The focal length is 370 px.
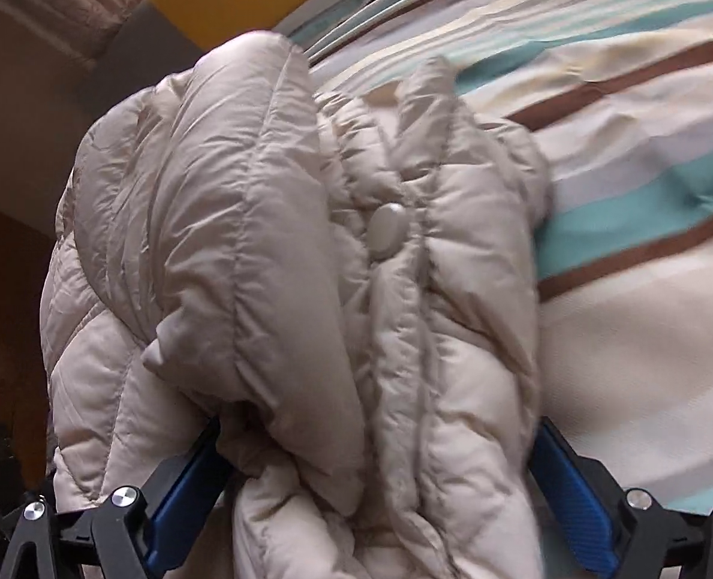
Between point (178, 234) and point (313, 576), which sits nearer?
point (313, 576)

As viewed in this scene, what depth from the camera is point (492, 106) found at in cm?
16.3

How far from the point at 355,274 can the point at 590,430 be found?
0.080 m

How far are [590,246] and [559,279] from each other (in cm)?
1.7

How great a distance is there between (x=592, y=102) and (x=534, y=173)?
0.204ft

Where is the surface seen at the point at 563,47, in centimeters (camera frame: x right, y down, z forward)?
(10.9, -13.8, 14.9)

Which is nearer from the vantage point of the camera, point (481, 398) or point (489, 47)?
point (481, 398)

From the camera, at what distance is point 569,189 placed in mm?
121

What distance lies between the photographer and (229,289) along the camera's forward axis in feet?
0.261

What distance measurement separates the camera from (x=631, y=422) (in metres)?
0.077

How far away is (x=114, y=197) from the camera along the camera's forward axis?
0.128 meters

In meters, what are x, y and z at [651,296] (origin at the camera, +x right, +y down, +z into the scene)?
(0.091, 0.000, 0.089)

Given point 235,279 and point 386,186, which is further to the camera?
point 386,186

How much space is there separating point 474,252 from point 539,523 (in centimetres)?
8.1

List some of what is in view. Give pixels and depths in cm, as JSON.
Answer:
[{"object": "striped bedspread", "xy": [680, 256], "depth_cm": 8.6}]

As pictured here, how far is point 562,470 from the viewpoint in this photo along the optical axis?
0.248ft

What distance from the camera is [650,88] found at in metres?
0.110

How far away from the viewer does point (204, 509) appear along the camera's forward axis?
85 millimetres
